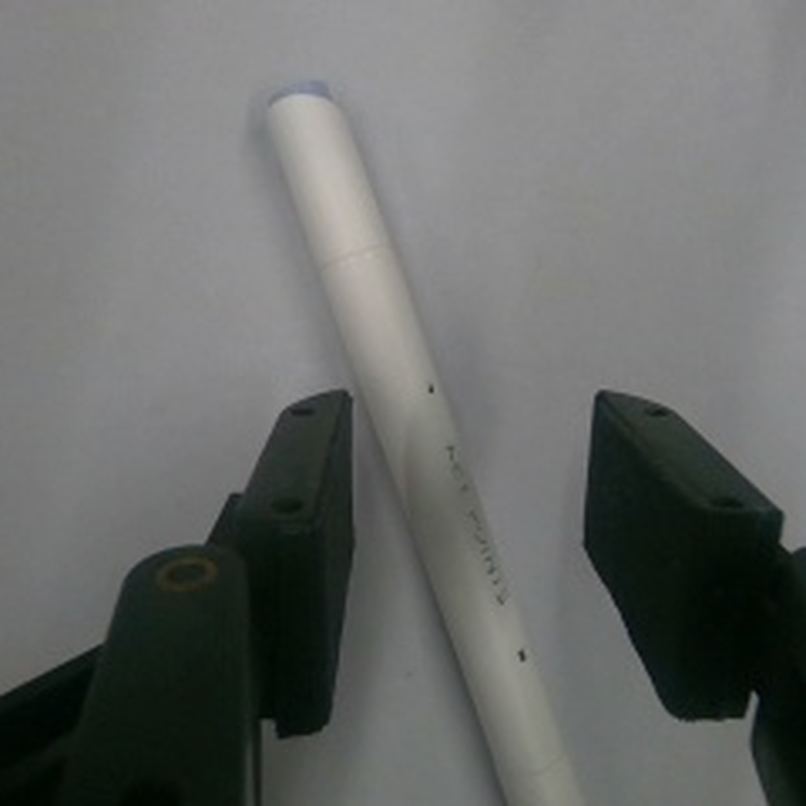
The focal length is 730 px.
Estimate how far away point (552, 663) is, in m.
0.137
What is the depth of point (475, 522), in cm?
12.3
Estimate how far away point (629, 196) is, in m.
0.136
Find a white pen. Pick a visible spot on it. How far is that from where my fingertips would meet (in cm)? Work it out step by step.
Where the fingertips would meet: pixel (449, 445), depth ≈ 11.2 cm
White pen: pixel (347, 233), depth ≈ 11.6 cm
Forward = object depth - fingertip depth = 11.6 - 11.2 = 0.4 cm
Right of the fingertips ≈ -1.6 cm
Down from the fingertips ≈ -3.3 cm
Total distance = √(forward² + right² + down²) = √(0.4² + (-1.6)² + (-3.3)²) = 3.7 cm
